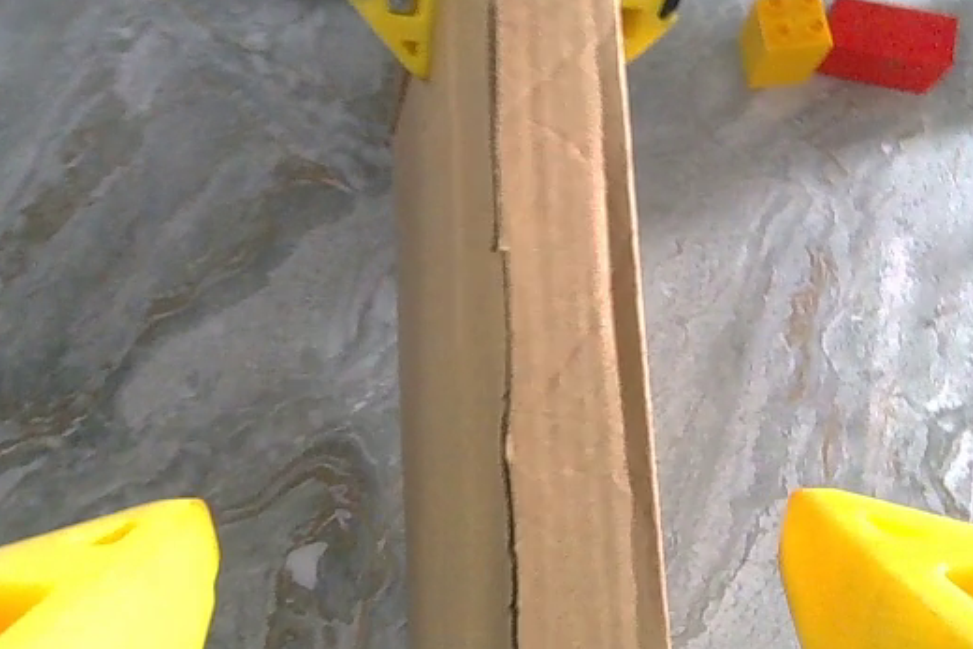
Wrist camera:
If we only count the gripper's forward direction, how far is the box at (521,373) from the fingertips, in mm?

75 mm

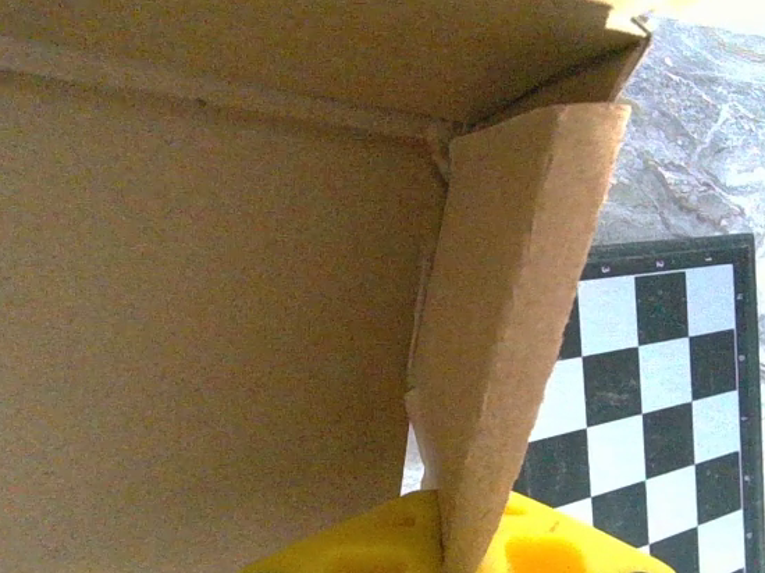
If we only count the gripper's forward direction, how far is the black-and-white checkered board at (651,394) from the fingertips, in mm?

194 mm

